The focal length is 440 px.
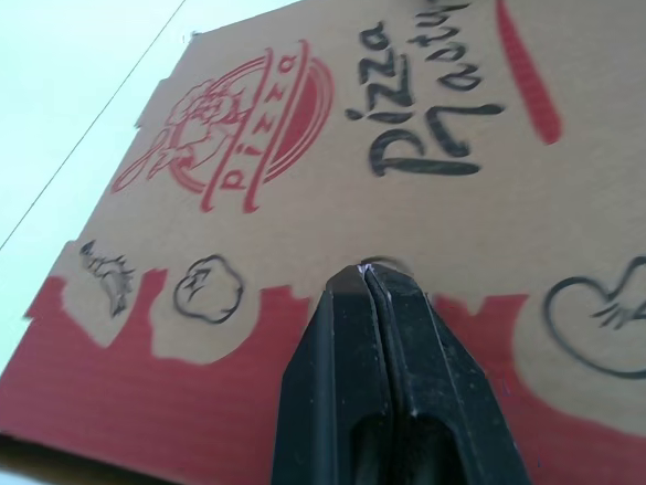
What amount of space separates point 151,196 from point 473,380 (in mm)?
128

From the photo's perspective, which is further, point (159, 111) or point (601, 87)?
point (159, 111)

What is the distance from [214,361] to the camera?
108 mm

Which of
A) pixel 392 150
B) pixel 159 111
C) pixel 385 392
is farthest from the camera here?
pixel 159 111

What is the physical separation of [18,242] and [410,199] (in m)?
0.230

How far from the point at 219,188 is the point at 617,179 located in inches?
4.36

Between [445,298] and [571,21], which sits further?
[571,21]

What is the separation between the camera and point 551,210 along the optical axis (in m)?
0.097

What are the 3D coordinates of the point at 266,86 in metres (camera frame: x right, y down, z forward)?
(-0.021, -0.059, 0.165)

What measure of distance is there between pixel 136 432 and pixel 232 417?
2.5 cm

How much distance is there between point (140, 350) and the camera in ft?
0.388

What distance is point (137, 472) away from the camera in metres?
0.101

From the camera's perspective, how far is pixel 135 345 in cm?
12.0

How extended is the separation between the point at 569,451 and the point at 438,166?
0.070 m

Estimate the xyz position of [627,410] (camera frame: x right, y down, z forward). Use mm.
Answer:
(53, 29, 74)

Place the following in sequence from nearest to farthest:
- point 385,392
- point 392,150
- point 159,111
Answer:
point 385,392 < point 392,150 < point 159,111

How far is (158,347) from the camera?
0.117 metres

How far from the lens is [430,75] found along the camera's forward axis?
0.133 m

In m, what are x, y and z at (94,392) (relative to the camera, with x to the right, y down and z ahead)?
(-0.060, 0.040, 0.115)

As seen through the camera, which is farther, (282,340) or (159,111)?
(159,111)

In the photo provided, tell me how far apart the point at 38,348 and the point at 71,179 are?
159 mm

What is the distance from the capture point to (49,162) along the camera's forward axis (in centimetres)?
26.7

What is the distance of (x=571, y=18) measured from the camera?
0.125m
